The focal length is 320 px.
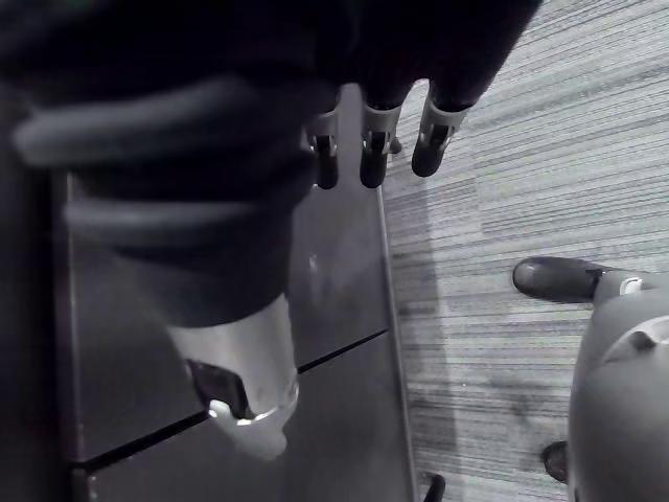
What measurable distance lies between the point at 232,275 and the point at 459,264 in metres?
0.567

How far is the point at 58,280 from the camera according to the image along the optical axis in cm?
11.3

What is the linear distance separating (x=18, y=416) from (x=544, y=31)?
0.755 metres

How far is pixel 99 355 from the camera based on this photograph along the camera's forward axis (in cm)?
12.1

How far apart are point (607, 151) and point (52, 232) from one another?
0.659 metres

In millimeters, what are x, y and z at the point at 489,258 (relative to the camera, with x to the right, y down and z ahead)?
(283, -6, 544)

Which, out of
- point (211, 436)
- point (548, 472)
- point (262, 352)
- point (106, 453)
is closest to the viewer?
point (262, 352)

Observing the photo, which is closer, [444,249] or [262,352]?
[262,352]

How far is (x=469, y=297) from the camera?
556 mm

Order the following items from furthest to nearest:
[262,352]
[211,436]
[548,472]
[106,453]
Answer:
[548,472]
[211,436]
[106,453]
[262,352]

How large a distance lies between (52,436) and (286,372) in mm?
91

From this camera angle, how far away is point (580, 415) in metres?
0.138

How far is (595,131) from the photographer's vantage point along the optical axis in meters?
0.483

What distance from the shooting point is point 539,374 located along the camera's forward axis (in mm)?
512

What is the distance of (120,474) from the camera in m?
0.122

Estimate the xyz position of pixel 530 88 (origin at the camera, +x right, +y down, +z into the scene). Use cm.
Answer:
(34.1, -28.9, 52.5)

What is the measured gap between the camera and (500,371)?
1.764 feet

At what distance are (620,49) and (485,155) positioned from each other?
0.772 feet

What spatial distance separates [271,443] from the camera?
8.4 cm

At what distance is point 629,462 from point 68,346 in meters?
0.203

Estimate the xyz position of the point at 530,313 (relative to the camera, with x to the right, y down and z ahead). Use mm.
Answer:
(337, 84, 520)

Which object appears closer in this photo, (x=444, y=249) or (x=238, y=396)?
(x=238, y=396)
